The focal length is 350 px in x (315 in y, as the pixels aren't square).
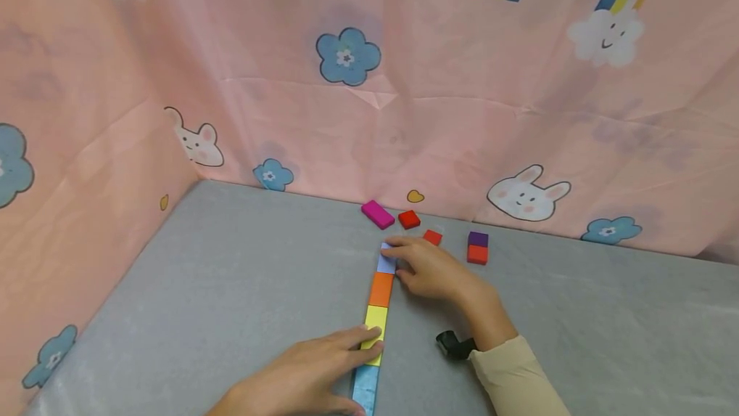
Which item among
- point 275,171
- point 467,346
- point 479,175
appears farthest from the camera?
point 275,171

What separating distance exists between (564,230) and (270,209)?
52.5 centimetres

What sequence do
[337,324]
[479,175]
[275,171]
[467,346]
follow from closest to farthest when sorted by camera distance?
[467,346]
[337,324]
[479,175]
[275,171]

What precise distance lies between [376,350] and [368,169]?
1.048ft

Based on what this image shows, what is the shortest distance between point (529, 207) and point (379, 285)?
29.7cm

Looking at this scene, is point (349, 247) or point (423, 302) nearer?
point (423, 302)

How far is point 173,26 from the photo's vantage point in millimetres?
484

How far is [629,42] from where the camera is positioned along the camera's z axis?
406 mm

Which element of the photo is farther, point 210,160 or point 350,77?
point 210,160

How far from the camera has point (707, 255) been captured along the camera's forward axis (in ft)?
1.97

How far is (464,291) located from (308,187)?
0.36 metres

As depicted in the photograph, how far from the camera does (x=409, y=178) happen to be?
1.994 feet

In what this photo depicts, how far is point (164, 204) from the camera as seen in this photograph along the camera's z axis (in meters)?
0.60

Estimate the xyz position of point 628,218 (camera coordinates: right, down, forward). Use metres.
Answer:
(0.429, 0.020, 0.571)

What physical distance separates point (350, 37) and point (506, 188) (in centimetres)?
34.3

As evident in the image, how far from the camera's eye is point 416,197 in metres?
0.63

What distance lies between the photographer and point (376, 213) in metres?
0.63

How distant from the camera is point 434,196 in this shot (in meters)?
0.62

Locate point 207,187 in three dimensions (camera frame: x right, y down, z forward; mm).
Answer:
(-303, -43, 667)

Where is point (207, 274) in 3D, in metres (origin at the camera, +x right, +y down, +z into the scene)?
(-0.248, 0.113, 0.539)

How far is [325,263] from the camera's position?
56.1 centimetres

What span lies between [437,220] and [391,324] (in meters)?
0.23

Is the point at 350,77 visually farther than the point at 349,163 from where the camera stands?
No
